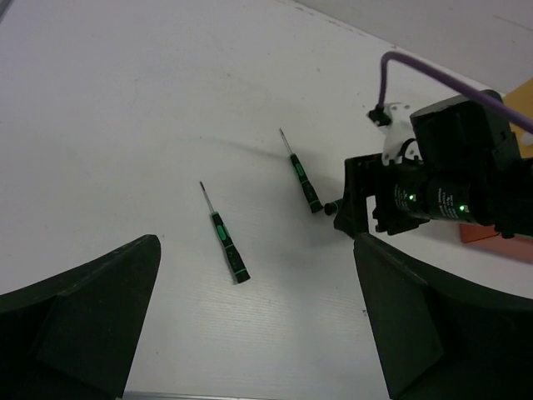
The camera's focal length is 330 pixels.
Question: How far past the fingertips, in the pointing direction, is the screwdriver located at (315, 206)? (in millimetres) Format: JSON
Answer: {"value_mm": 215}

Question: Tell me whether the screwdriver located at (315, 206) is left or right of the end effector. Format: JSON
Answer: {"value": "right"}

